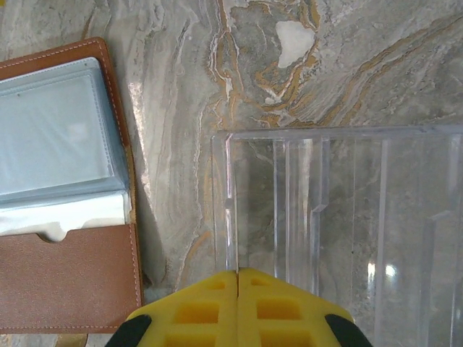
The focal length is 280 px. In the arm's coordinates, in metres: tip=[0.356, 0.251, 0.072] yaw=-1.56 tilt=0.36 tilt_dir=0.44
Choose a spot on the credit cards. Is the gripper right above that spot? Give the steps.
Credit cards: pixel (75, 215)
Spot straight below the gripper: (251, 229)
Error right in the image ~ -0.100 m
Error up in the image ~ 0.005 m
Image right, in the arm's axes = (cos(yaw), sin(yaw)) = (cos(-1.56), sin(-1.56)) = (0.011, -1.000)
Image up, in the arm's axes = (-sin(yaw), cos(yaw)) = (1.000, 0.011)
Move = error right * image right + error up * image up = -0.100 * (0.011, -1.000) + 0.005 * (1.000, 0.011) = (0.004, 0.100) m
Target = tip + move = (0.356, 0.251) + (0.004, 0.100) = (0.360, 0.351) m
Length of the move = sqrt(0.004**2 + 0.100**2) = 0.100 m
Lined up (within 0.02 m)? 0.100 >= 0.02, so no
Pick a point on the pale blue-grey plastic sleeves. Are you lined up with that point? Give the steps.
Pale blue-grey plastic sleeves: pixel (58, 130)
Spot straight below the gripper: (251, 229)
Error right in the image ~ -0.099 m
Error up in the image ~ 0.053 m
Image right, in the arm's axes = (cos(yaw), sin(yaw)) = (cos(-1.56), sin(-1.56)) = (0.011, -1.000)
Image up, in the arm's axes = (-sin(yaw), cos(yaw)) = (1.000, 0.011)
Move = error right * image right + error up * image up = -0.099 * (0.011, -1.000) + 0.053 * (1.000, 0.011) = (0.052, 0.100) m
Target = tip + move = (0.356, 0.251) + (0.052, 0.100) = (0.408, 0.351) m
Length of the move = sqrt(0.052**2 + 0.100**2) = 0.113 m
Lined up (within 0.02 m)? 0.113 >= 0.02, so no
